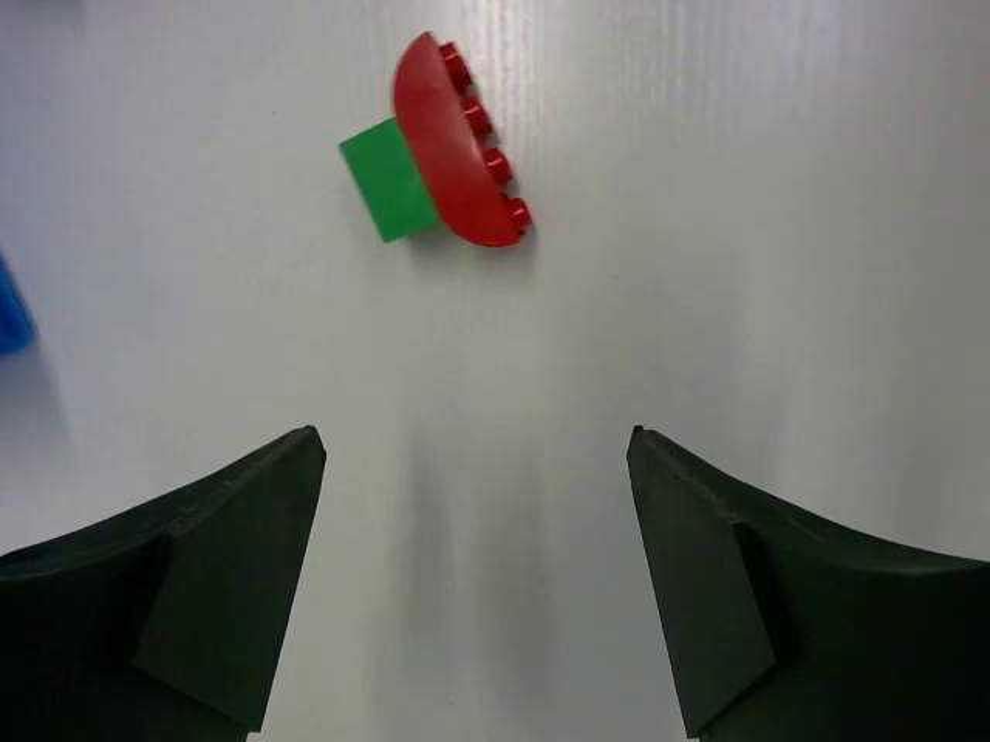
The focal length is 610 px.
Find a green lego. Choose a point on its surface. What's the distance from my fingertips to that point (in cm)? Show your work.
Where the fingertips would meet: at (473, 447), depth ≈ 14.9 cm
Green lego: at (379, 158), depth ≈ 17.6 cm
Ahead = object depth - fingertip depth = 17.6 - 14.9 = 2.7 cm
Right of the fingertips ≈ -2.9 cm
Down from the fingertips ≈ -8.1 cm
Distance = √(ahead² + right² + down²) = √(2.7² + (-2.9)² + (-8.1)²) = 9.0 cm
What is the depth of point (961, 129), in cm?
18.4
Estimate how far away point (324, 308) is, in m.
0.223
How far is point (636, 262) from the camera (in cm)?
20.6
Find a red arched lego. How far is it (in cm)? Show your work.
Location: (441, 124)
Edge pixels: (411, 45), (496, 246)
Apparent span = √((496 - 411)² + (246 - 45)²) = 218 px
Real span ≈ 6.1 cm
Distance from the camera = focal length × real span / apparent span = 610 × 6.1 / 218 = 17.1 cm
